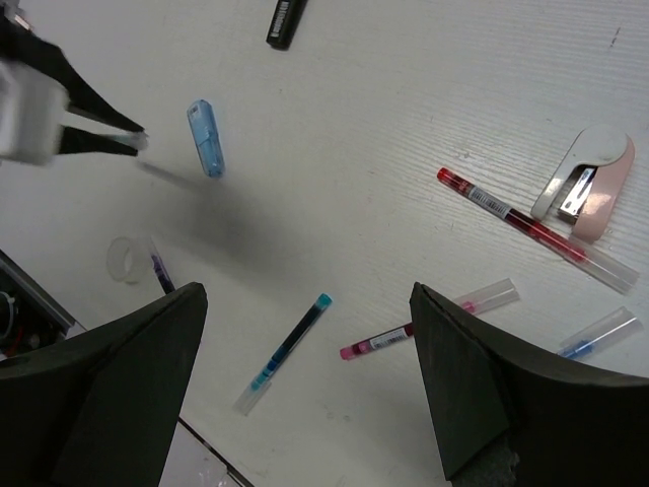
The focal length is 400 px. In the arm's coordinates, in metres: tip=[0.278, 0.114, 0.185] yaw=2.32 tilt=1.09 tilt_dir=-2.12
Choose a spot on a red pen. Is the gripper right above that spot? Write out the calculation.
Red pen: pixel (619, 276)
Where the gripper would land: (422, 298)
Error right in the picture: about 0.124 m
Error up in the picture: about 0.013 m
Picture right, in the arm's axes = (cos(yaw), sin(yaw)) = (cos(2.32), sin(2.32)) = (-0.681, 0.732)
Picture up, in the arm's axes = (-sin(yaw), cos(yaw)) = (-0.732, -0.681)
Move = error right * picture right + error up * picture up = 0.124 * (-0.681, 0.732) + 0.013 * (-0.732, -0.681) = (-0.094, 0.082) m
Goal = tip + move = (0.278, 0.114) + (-0.094, 0.082) = (0.184, 0.196) m
Length of the move = sqrt((-0.094)^2 + 0.082^2) = 0.125 m
Lined up (within 0.02 m)? 0.125 >= 0.02, so no
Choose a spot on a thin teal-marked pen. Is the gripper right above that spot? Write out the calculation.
Thin teal-marked pen: pixel (260, 385)
Where the gripper would land: (422, 298)
Error right in the picture: about -0.147 m
Error up in the picture: about -0.078 m
Picture right, in the arm's axes = (cos(yaw), sin(yaw)) = (cos(2.32), sin(2.32)) = (-0.681, 0.732)
Picture up, in the arm's axes = (-sin(yaw), cos(yaw)) = (-0.732, -0.681)
Move = error right * picture right + error up * picture up = -0.147 * (-0.681, 0.732) + (-0.078) * (-0.732, -0.681) = (0.157, -0.054) m
Goal = tip + move = (0.278, 0.114) + (0.157, -0.054) = (0.435, 0.060) m
Length of the move = sqrt(0.157^2 + (-0.054)^2) = 0.166 m
Lined up (within 0.02 m)? 0.166 >= 0.02, so no
